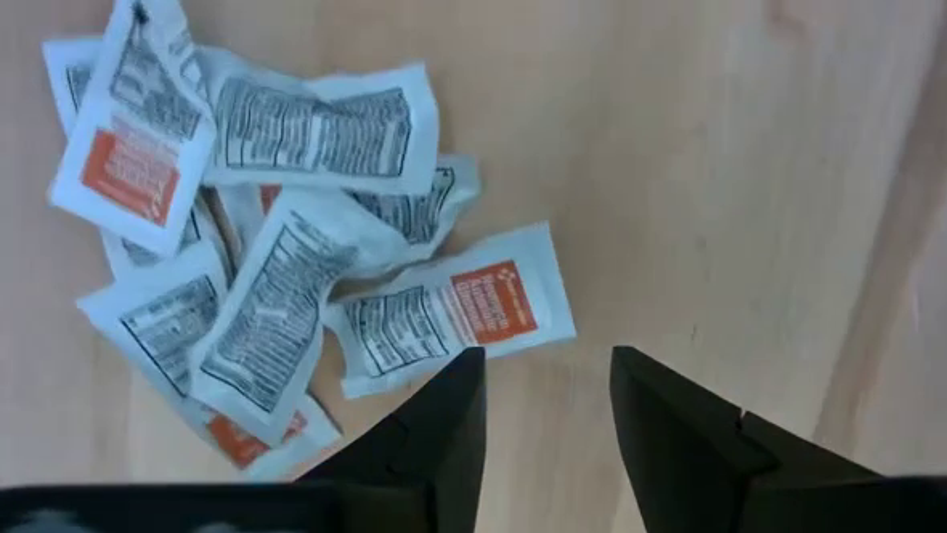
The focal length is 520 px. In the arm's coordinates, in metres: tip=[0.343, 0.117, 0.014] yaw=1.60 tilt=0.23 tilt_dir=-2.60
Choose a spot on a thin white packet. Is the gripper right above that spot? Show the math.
Thin white packet: at (483, 297)
Going straight down, the gripper lands at: (563, 349)
Offset right in the picture: about -0.019 m
Offset up in the picture: about 0.014 m
Picture right, in the arm's axes = (cos(yaw), sin(yaw)) = (cos(1.60), sin(1.60)) = (-0.029, 1.000)
Picture up, in the arm's axes = (-sin(yaw), cos(yaw)) = (-1.000, -0.029)
Move = offset right * picture right + offset up * picture up = -0.019 * (-0.029, 1.000) + 0.014 * (-1.000, -0.029) = (-0.013, -0.019) m
Goal = tip + move = (0.343, 0.117) + (-0.013, -0.019) = (0.330, 0.098) m
Distance to move = sqrt((-0.013)^2 + (-0.019)^2) = 0.023 m
Lined up (within 0.02 m)? 0.023 >= 0.02, so no
